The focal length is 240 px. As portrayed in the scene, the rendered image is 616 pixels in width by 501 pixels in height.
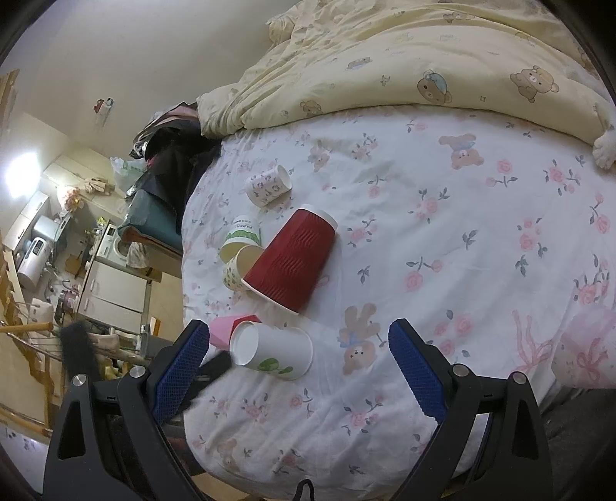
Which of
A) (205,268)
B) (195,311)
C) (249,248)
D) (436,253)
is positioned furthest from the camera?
(205,268)

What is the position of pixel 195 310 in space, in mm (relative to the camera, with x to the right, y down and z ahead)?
(-224, 119, 476)

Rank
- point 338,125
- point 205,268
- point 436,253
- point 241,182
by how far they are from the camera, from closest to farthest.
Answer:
point 436,253 < point 338,125 < point 205,268 < point 241,182

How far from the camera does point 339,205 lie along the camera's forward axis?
351 mm

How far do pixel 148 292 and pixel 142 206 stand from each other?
2294 mm

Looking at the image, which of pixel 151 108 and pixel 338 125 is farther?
pixel 151 108

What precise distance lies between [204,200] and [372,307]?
2.060 ft

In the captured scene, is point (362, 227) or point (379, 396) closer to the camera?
point (379, 396)

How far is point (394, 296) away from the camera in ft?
0.779

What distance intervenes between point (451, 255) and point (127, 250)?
10.509 feet

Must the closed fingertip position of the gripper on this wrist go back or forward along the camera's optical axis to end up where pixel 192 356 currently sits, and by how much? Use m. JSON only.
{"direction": "back", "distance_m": 0.036}

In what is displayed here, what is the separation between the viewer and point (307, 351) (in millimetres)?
273

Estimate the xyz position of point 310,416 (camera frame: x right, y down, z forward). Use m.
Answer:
(0.014, 0.187, 0.233)

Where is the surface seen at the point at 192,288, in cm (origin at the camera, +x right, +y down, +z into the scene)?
(-25.1, 7.6, 51.9)

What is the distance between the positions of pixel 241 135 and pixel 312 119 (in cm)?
42.3

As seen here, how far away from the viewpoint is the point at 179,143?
1012 mm

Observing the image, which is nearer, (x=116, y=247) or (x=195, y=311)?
(x=195, y=311)

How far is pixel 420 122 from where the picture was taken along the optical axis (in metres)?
0.277

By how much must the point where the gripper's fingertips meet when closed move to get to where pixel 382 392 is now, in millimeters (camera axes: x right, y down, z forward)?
(81, 97, 66)

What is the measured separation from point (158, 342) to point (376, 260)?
1668 millimetres

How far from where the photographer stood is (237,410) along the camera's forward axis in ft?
0.969

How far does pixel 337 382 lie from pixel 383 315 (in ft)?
0.297

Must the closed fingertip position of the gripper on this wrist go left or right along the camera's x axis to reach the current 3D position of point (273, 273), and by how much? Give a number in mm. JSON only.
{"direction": "left", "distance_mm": 30}

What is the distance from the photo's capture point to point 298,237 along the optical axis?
288mm

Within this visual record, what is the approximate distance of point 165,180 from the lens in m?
0.757

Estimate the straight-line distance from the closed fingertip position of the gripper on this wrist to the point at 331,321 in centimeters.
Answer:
15.9

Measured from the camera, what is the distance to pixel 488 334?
150 millimetres
